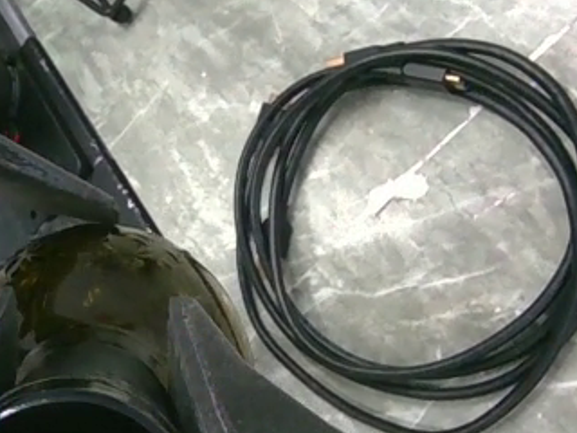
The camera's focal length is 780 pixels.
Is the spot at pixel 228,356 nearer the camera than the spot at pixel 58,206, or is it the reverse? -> the spot at pixel 228,356
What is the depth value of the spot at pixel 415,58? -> 0.355m
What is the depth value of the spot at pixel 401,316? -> 0.374m
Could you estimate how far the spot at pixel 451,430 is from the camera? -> 0.356m
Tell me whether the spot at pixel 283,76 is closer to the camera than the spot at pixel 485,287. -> no
